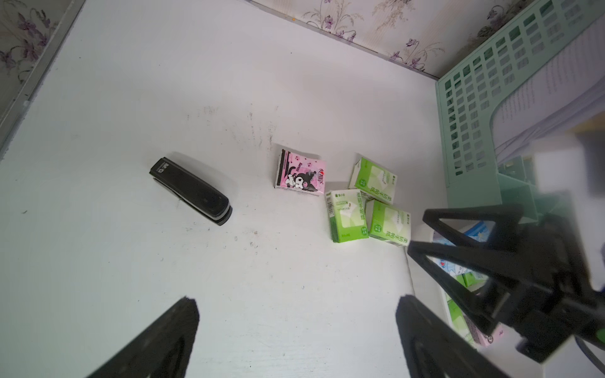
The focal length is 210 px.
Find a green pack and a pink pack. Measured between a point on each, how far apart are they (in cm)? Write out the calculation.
Green pack: pixel (345, 201), depth ≈ 32.4 cm
Pink pack: pixel (301, 171), depth ≈ 31.6 cm
Difference across the image ≈ 8.0 cm
Depth difference = 32.4 - 31.6 = 0.8 cm
Distance = sqrt(difference across the image^2 + depth difference^2) = sqrt(8.0^2 + 0.8^2) = 8.0 cm
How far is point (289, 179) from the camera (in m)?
0.309
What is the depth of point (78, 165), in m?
0.263
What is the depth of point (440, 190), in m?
0.432
